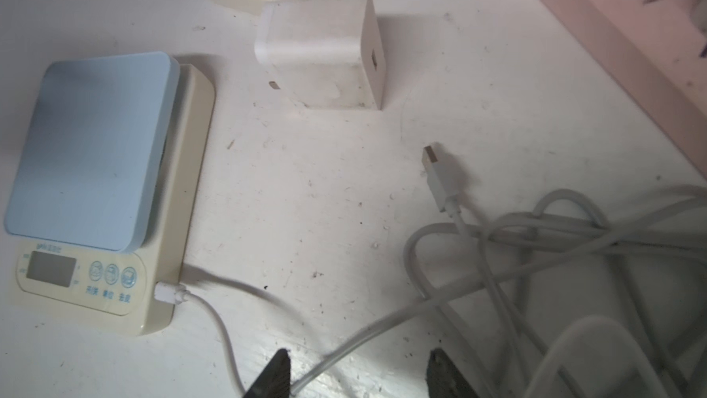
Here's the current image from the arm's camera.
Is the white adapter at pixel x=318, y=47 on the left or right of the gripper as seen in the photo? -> left
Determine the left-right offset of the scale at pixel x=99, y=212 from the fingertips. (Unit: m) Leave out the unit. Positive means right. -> -0.163
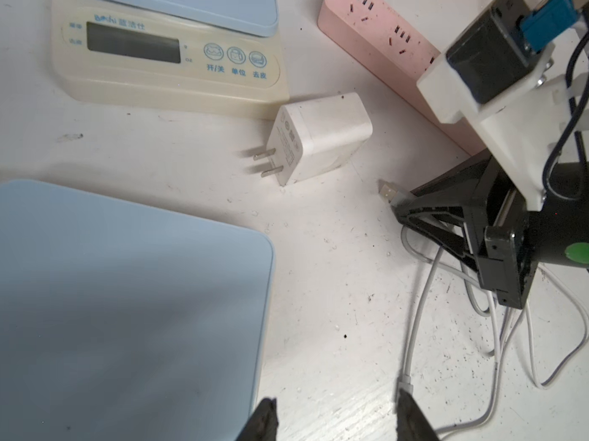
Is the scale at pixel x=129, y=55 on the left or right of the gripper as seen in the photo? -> left
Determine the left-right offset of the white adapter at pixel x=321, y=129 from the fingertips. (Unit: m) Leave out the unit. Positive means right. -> -0.006
